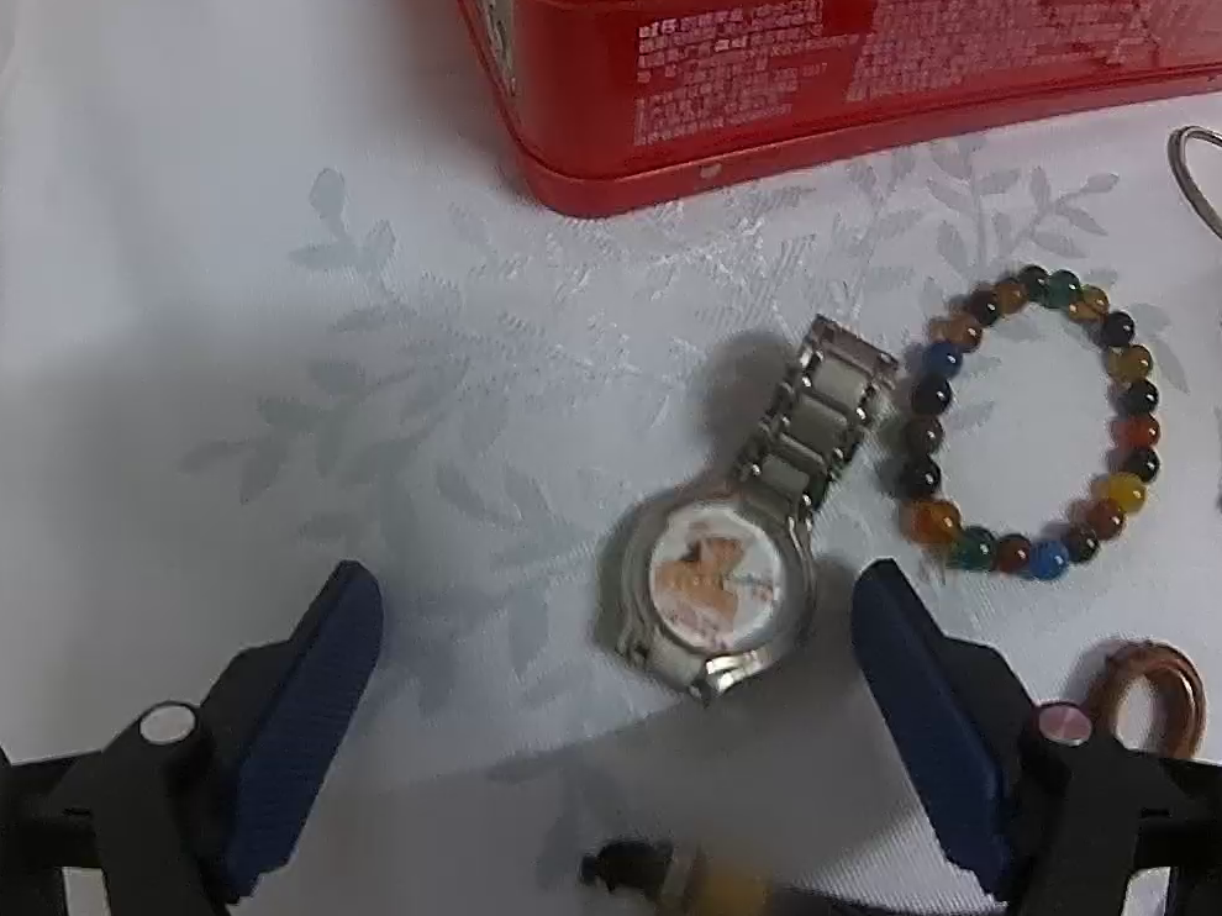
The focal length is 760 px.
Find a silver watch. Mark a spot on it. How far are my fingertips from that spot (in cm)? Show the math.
Where the fingertips would meet: pixel (616, 584), depth ≈ 13.1 cm
Silver watch: pixel (721, 556), depth ≈ 11.8 cm
Ahead = object depth − fingertip depth = 11.8 − 13.1 = -1.3 cm
Right of the fingertips ≈ 1.7 cm
Down from the fingertips ≈ -0.8 cm
Straight-line distance = √(ahead² + right² + down²) = √((-1.3)² + 1.7² + (-0.8)²) = 2.3 cm
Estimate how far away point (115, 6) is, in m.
0.18
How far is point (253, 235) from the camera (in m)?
0.14
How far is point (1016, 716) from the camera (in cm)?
7.2
